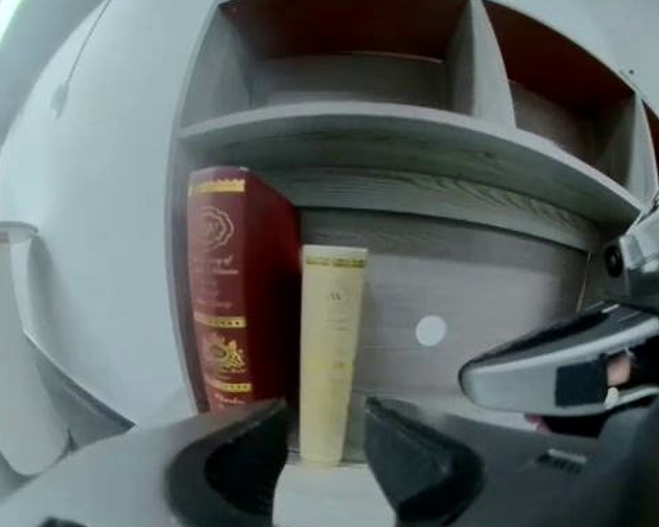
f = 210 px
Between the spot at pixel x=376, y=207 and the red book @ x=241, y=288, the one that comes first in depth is the red book @ x=241, y=288.
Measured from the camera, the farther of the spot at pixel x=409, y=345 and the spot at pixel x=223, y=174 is the spot at pixel x=409, y=345.
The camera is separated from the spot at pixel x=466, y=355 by 29 cm.
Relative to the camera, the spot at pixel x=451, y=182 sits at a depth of 25 cm.
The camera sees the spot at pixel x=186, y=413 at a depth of 21 cm.
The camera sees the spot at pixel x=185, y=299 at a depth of 20 cm.
